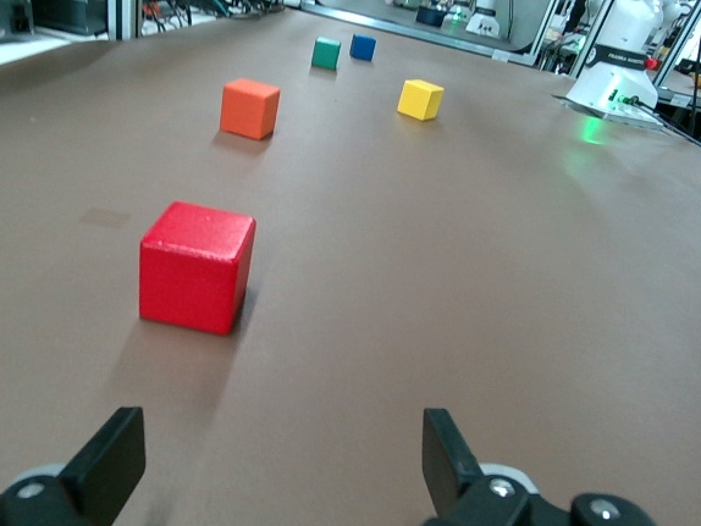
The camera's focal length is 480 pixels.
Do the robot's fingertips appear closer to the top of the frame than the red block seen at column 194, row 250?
No.
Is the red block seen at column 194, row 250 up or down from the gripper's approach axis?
Shift up.
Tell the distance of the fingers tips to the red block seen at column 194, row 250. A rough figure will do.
It measures 10 cm.
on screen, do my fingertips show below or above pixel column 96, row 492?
In the photo, the fingertips are above pixel column 96, row 492.
